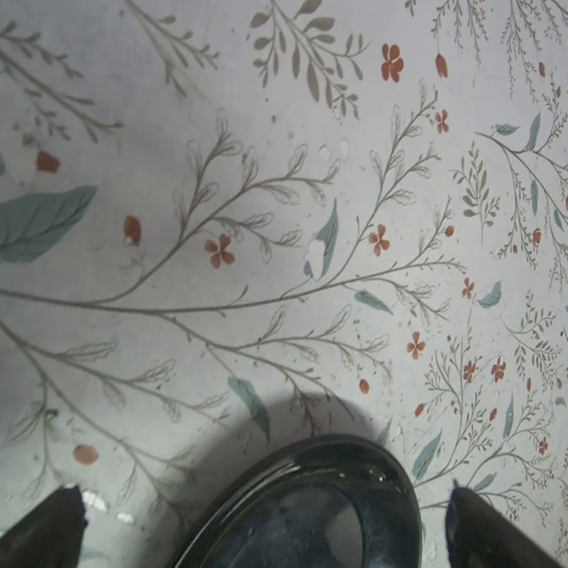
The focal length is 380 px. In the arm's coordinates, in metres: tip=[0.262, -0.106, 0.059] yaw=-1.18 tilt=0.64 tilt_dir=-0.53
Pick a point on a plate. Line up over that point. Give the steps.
Plate: pixel (293, 543)
Where the gripper would land: (182, 423)
Error right in the image ≈ 0.045 m
Error up in the image ≈ -0.058 m
Image right, in the arm's axes = (cos(yaw), sin(yaw)) = (cos(-1.18), sin(-1.18)) = (0.381, -0.925)
Image up, in the arm's axes = (-sin(yaw), cos(yaw)) = (0.925, 0.381)
Move = error right × image right + error up × image up = 0.045 × (0.381, -0.925) + (-0.058) × (0.925, 0.381) = (-0.037, -0.064) m
Target = tip + move = (0.262, -0.106) + (-0.037, -0.064) = (0.225, -0.170) m
Distance to move = √((-0.037)² + (-0.064)²) = 0.074 m
Already lined up (within 0.02 m)? 0.074 ≥ 0.02, so no
